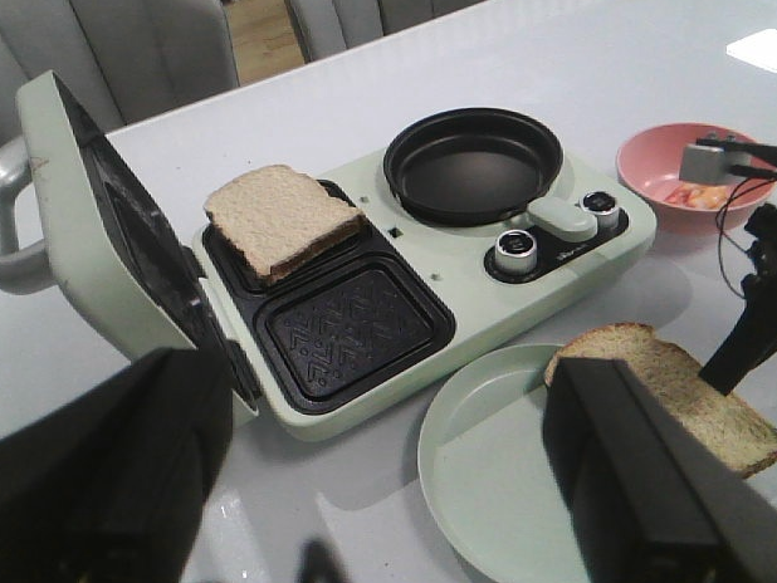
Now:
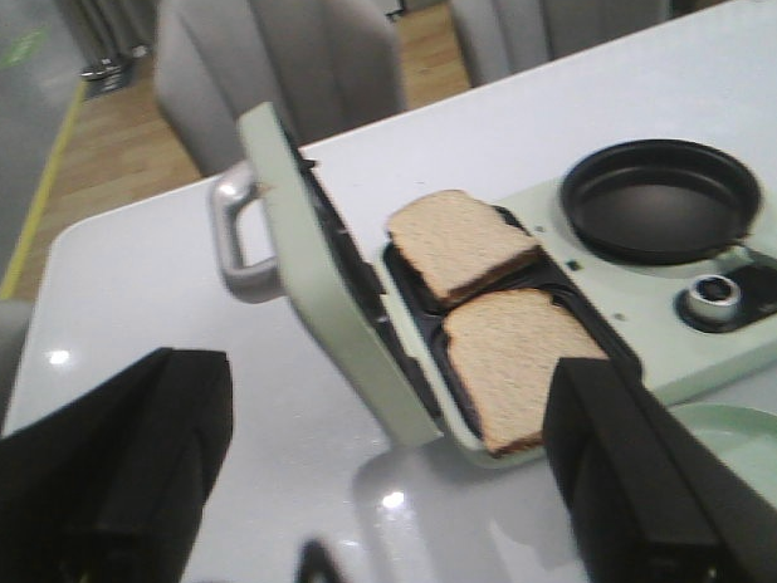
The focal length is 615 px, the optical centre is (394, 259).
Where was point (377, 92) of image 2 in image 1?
[208, 71]
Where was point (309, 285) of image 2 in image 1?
[84, 266]
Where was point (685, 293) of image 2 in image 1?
[493, 249]
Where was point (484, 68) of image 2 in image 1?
[320, 47]
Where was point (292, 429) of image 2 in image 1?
hidden
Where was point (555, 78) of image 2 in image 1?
[381, 53]
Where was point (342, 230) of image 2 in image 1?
[153, 212]
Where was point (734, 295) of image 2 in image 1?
[534, 247]
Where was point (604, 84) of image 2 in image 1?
[427, 59]
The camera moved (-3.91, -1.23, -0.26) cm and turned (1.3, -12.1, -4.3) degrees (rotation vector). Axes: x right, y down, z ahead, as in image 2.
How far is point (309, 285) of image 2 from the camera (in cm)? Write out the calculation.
Match in image 1: (84, 266)
Lens distortion: small
With the camera's turn undone = (84, 266) rotated by (-1.3, 12.1, 4.3) degrees = (233, 262)
Disparity in x = 233 - 309 = -76 px
Pixels from centre = 233 - 394 = -161 px
Depth = (focal length · move right - pixels from centre · move ahead) / disparity = (615 · (-3.91) - (-161) · (-0.26)) / (-76) = (-2404.65 - 41.86) / (-76) = -2446.51 / (-76) = 32.2 cm
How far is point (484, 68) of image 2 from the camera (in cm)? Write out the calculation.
Match in image 1: (320, 47)
Lens distortion: small
With the camera's turn undone = (320, 47) rotated by (-1.3, 12.1, 4.3) degrees = (466, 63)
Disparity in x = 466 - 484 = -18 px
Pixels from centre = 466 - 394 = 72 px
Depth = (focal length · move right - pixels from centre · move ahead) / disparity = (615 · (-3.91) - 72 · (-0.26)) / (-18) = (-2404.65 - (-18.72)) / (-18) = -2385.93 / (-18) = 132.6 cm
